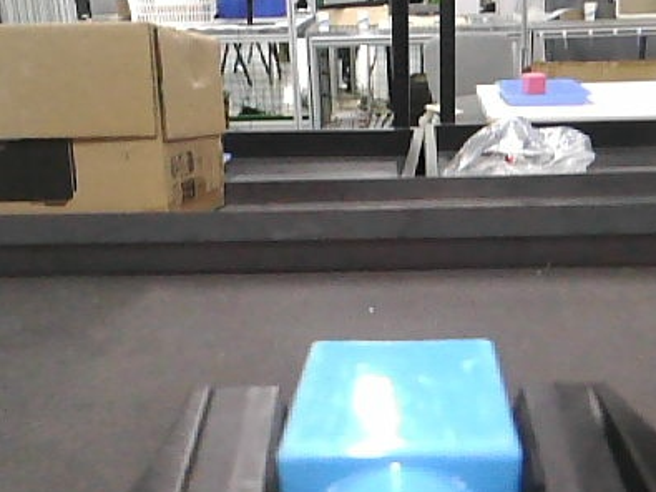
Question: Estimate the distance between the camera and pixel (271,256). I need it in mm.
Answer: 976 mm

Question: Depth to pixel (62,188), please. I need it in mm.
Answer: 1001 mm

Question: I want to know how far pixel (444,147) is from the camera. I need it in mm.
Answer: 1791 mm

Question: Depth estimate for pixel (185,88), please. I need it in mm.
Answer: 1029 mm

